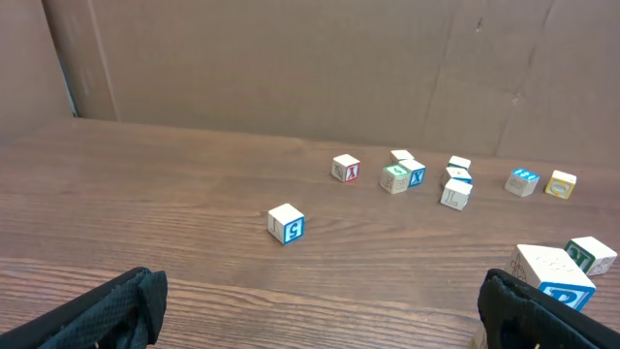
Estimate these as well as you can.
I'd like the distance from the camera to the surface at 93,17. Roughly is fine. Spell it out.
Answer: Six hundred millimetres
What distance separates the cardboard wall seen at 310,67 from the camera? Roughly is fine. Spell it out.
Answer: Five hundred seventy-six millimetres
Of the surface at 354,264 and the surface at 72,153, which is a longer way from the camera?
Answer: The surface at 72,153
